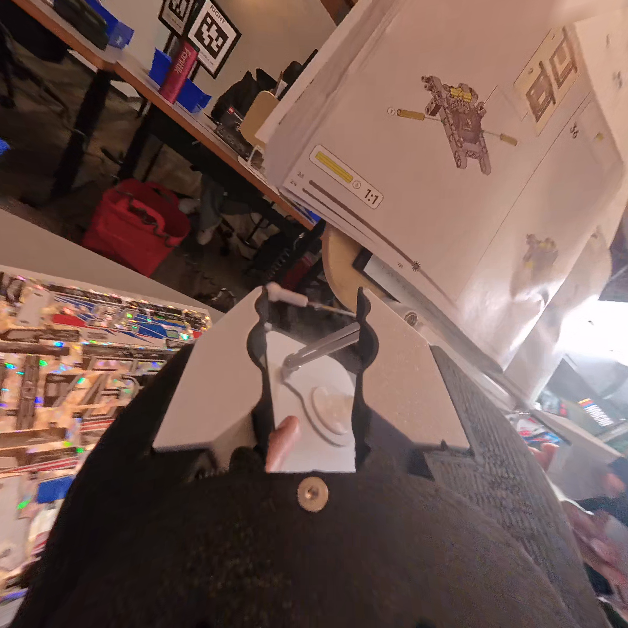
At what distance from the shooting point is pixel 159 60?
1098 millimetres

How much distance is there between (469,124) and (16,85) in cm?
292.1

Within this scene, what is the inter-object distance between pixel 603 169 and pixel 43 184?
6.516 feet

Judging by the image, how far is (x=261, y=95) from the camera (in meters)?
1.107

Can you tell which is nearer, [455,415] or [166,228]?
[455,415]

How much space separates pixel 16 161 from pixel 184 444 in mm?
2027

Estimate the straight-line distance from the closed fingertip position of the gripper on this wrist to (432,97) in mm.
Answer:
137

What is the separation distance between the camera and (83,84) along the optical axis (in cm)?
252.7

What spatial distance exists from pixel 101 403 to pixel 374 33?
0.271 m

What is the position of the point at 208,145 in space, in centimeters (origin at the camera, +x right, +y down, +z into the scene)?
(-42.7, -68.3, 107.0)

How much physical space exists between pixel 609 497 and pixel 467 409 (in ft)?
1.001

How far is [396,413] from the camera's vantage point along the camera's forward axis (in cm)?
6.9

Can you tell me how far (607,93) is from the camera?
0.857ft

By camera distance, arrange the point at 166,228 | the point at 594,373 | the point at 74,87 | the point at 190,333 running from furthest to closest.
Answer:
the point at 74,87 > the point at 166,228 > the point at 594,373 > the point at 190,333

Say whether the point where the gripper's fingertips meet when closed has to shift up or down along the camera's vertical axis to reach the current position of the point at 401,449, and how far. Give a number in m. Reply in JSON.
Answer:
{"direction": "down", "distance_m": 0.047}

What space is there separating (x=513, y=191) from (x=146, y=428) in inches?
10.29

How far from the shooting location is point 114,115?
2530mm

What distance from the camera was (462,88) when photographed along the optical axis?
0.545 ft

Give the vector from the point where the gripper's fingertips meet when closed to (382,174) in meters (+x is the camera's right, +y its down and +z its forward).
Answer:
(0.041, -0.068, 0.003)

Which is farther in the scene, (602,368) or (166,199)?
(166,199)

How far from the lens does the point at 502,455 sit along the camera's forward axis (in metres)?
0.061

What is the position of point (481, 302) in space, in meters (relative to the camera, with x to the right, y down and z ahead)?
(0.130, -0.009, 0.203)

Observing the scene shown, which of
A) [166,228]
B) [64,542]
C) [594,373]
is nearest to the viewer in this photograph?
[64,542]

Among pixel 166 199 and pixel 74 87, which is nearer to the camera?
pixel 166 199

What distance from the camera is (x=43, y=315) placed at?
0.181 metres

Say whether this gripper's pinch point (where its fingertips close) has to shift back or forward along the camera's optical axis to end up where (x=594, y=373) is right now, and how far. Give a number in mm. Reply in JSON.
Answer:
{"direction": "forward", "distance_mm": 375}

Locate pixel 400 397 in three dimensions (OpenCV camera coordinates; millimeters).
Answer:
(24, 24, 74)
